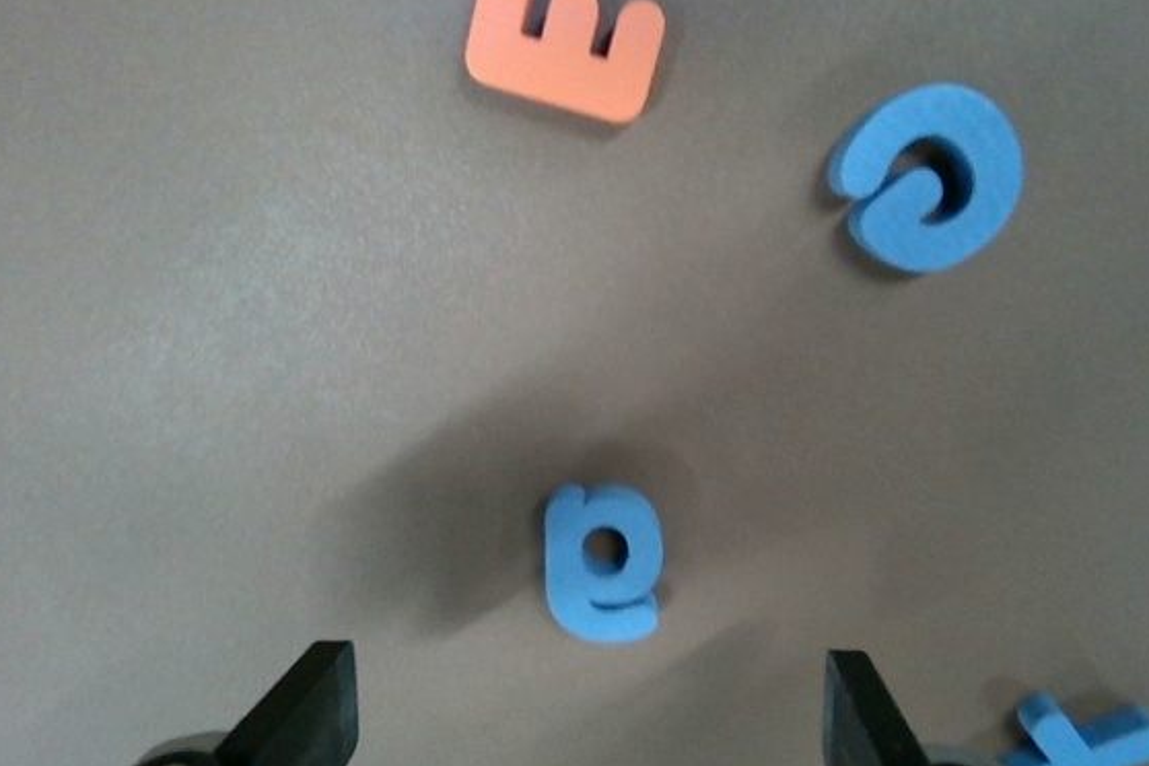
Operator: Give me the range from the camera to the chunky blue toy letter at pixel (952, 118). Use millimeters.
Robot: The range from the camera to the chunky blue toy letter at pixel (952, 118) is 139 millimeters.
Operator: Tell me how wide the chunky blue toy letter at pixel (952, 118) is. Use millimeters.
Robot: The span of the chunky blue toy letter at pixel (952, 118) from edge to edge is 32 millimeters.
